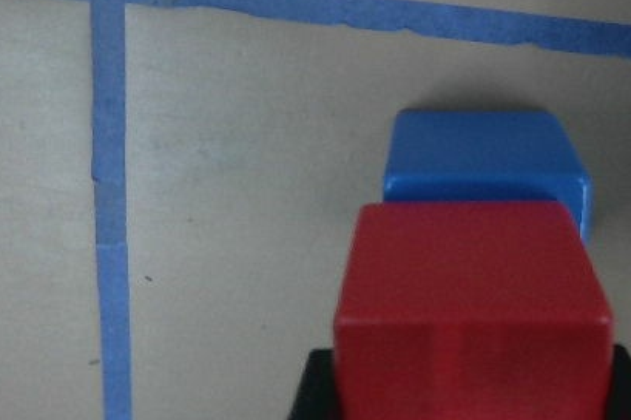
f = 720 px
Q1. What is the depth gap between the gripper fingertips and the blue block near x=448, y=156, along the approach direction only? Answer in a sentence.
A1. Along the gripper's pointing direction, the blue block near x=448, y=156 lies ahead of the fingertips by 1.0 in.

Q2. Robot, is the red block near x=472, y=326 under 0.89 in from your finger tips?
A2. No.

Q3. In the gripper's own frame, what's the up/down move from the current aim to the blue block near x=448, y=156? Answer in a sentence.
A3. For the arm to point straight at the blue block near x=448, y=156, its up/down shift in the gripper's own frame is 1.9 in up.

